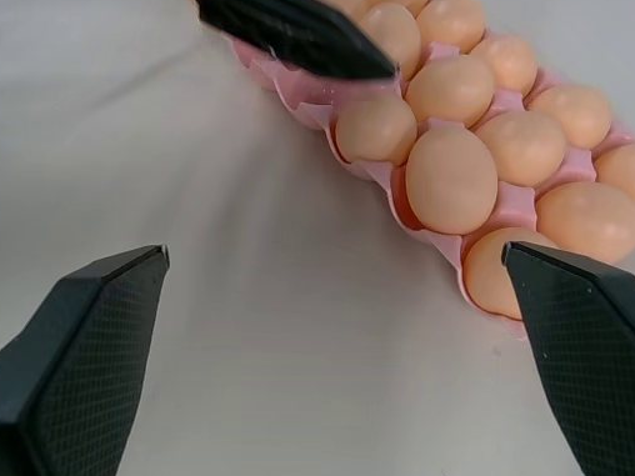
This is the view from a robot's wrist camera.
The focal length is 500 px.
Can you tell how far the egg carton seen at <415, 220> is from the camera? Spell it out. twenty-two centimetres
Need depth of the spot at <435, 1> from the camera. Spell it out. thirty centimetres
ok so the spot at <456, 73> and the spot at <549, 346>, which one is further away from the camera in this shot the spot at <456, 73>
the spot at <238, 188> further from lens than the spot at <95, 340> yes
